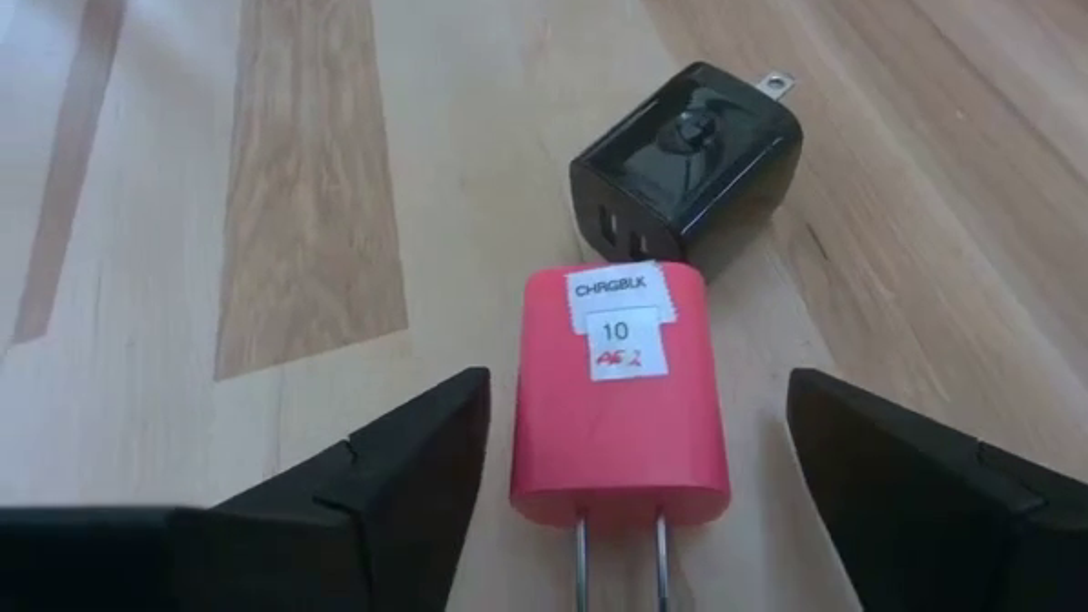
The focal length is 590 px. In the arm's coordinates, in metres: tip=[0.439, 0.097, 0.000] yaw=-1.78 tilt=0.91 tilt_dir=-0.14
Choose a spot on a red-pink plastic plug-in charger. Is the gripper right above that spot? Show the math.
Red-pink plastic plug-in charger: at (620, 394)
Where the gripper would land: (643, 387)
Offset right in the image ~ -0.004 m
Offset up in the image ~ -0.009 m
Image right, in the arm's axes = (cos(yaw), sin(yaw)) = (cos(-1.78), sin(-1.78)) = (-0.208, -0.978)
Image up, in the arm's axes = (-sin(yaw), cos(yaw)) = (0.978, -0.208)
Move = offset right * image right + offset up * image up = -0.004 * (-0.208, -0.978) + (-0.009) * (0.978, -0.208) = (-0.008, 0.006) m
New position = tip + move = (0.439, 0.097) + (-0.008, 0.006) = (0.431, 0.103) m
Distance to move = sqrt((-0.008)**2 + 0.006**2) = 0.010 m
Lined up (within 0.02 m)? 0.010 < 0.02, so yes
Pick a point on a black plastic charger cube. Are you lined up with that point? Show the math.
Black plastic charger cube: at (689, 172)
Where the gripper would land: (643, 387)
Offset right in the image ~ 0.011 m
Offset up in the image ~ 0.037 m
Image right, in the arm's axes = (cos(yaw), sin(yaw)) = (cos(-1.78), sin(-1.78)) = (-0.208, -0.978)
Image up, in the arm's axes = (-sin(yaw), cos(yaw)) = (0.978, -0.208)
Move = offset right * image right + offset up * image up = 0.011 * (-0.208, -0.978) + 0.037 * (0.978, -0.208) = (0.034, -0.018) m
New position = tip + move = (0.439, 0.097) + (0.034, -0.018) = (0.473, 0.079) m
Distance to move = sqrt(0.034**2 + (-0.018)**2) = 0.038 m
Lined up (within 0.02 m)? 0.038 >= 0.02, so no
